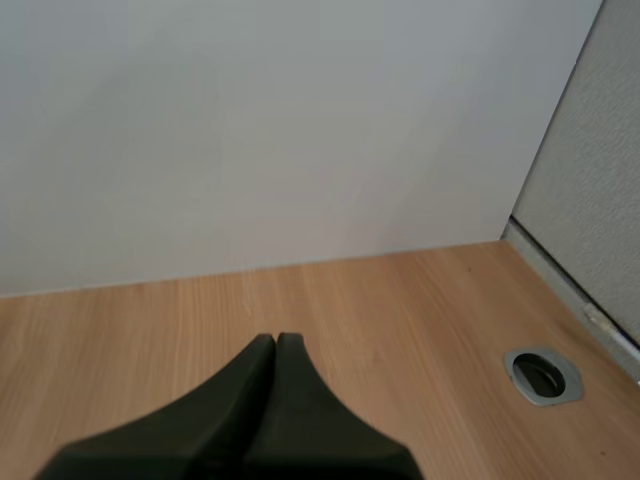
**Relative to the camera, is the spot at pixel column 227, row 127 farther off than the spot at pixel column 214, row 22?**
Yes

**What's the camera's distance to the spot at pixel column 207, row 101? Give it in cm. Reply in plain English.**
The photo places the spot at pixel column 207, row 101 at a depth of 37.7cm.

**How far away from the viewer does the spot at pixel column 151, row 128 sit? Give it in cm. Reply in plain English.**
The estimated depth of the spot at pixel column 151, row 128 from the camera is 38.1cm.

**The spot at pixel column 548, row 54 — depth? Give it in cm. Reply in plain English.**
Seen from the camera, the spot at pixel column 548, row 54 lies at a depth of 43.0cm.

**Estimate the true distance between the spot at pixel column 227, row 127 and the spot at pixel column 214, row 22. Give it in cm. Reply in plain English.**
The spot at pixel column 227, row 127 and the spot at pixel column 214, row 22 sit about 9.7cm from each other.

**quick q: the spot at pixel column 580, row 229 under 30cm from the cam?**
No

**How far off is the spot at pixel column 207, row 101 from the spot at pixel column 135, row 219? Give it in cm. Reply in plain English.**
The distance separating the spot at pixel column 135, row 219 and the spot at pixel column 207, row 101 is roughly 16.5cm.

